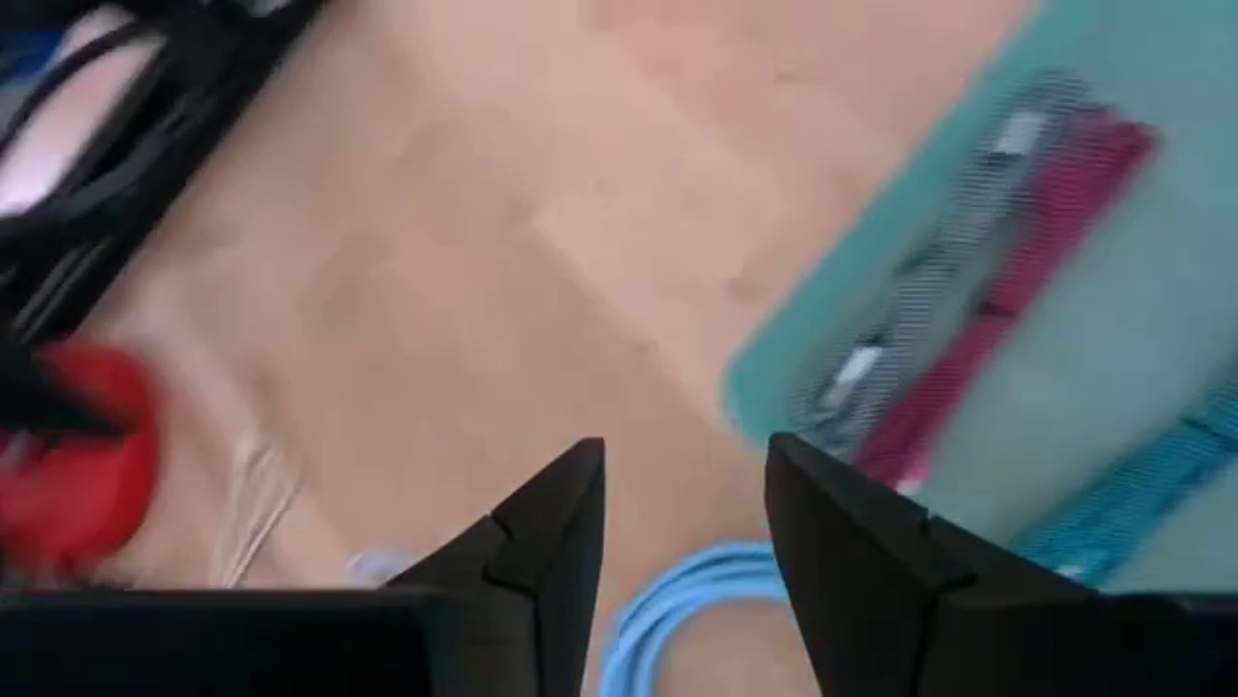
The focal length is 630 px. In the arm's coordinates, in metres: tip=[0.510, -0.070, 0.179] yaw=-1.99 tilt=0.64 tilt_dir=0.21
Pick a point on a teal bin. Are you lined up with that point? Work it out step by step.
Teal bin: pixel (1115, 355)
Spot straight below the gripper: (801, 451)
Offset right in the image ≈ 0.111 m
Offset up in the image ≈ 0.035 m
Image right, in the arm's axes = (cos(yaw), sin(yaw)) = (cos(-1.99), sin(-1.99)) = (-0.407, -0.913)
Image up, in the arm's axes = (-sin(yaw), cos(yaw)) = (0.913, -0.407)
Move = offset right * image right + offset up * image up = 0.111 * (-0.407, -0.913) + 0.035 * (0.913, -0.407) = (-0.013, -0.116) m
New position = tip + move = (0.510, -0.070) + (-0.013, -0.116) = (0.497, -0.186) m
Distance to move = sqrt((-0.013)^2 + (-0.116)^2) = 0.117 m
Lined up (within 0.02 m)? 0.117 >= 0.02, so no
